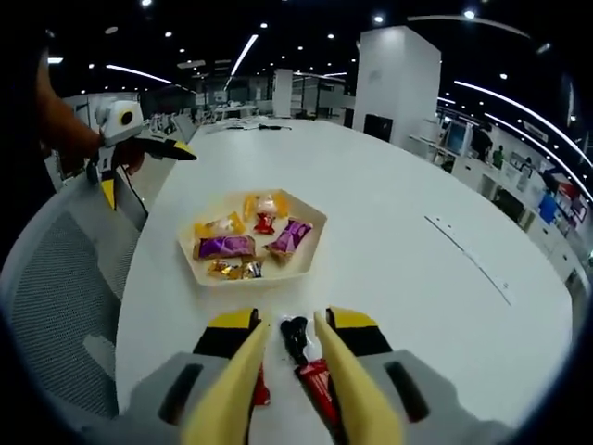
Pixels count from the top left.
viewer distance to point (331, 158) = 650mm.
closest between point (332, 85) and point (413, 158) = Point (413, 158).
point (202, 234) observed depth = 264mm.
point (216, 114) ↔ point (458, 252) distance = 5954mm.
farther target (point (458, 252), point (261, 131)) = Point (261, 131).
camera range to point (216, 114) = 4624mm.
